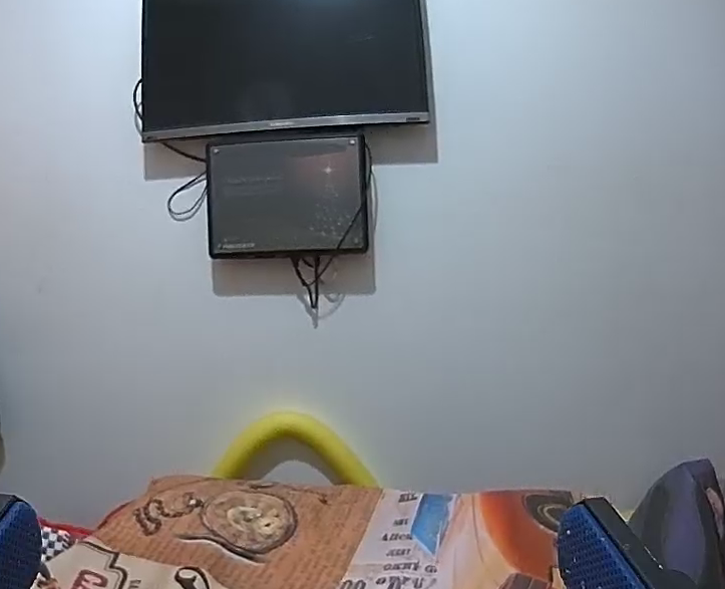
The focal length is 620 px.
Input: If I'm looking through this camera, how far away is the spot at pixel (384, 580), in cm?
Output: Estimated at 68.0 centimetres.
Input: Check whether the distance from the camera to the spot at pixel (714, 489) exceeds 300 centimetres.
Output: no
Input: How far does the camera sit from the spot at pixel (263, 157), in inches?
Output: Close to 58.1 inches.
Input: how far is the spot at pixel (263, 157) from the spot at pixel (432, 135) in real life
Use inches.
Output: 16.8 inches or so.
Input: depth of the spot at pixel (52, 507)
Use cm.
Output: The spot at pixel (52, 507) sits about 162.2 centimetres away.
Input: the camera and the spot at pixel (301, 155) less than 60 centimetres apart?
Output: no
